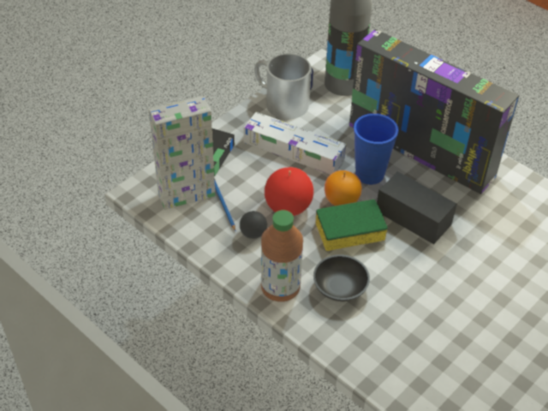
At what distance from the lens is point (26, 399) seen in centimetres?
204.5

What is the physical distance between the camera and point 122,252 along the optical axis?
2343 mm

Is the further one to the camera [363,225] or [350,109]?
[350,109]

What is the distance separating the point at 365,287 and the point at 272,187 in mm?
226

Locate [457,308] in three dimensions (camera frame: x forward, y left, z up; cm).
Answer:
(139.2, -28.5, -16.0)

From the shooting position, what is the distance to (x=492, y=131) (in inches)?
57.28

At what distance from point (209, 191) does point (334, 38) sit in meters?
0.376

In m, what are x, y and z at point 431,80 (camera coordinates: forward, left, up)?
(1.475, -0.259, 0.205)

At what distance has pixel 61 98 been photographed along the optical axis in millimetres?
2752

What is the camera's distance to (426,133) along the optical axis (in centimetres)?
155.3

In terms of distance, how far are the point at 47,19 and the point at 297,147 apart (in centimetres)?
173.6

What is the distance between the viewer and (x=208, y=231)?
149.1cm

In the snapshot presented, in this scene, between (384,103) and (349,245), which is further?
(384,103)

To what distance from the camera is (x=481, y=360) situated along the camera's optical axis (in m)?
1.329

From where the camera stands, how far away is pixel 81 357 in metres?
1.297

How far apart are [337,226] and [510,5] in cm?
195.1

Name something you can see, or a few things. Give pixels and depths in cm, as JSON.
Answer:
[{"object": "box", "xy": [294, 143], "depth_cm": 158.2}, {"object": "mug", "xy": [284, 92], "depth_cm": 163.4}]

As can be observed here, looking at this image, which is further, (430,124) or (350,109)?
(350,109)
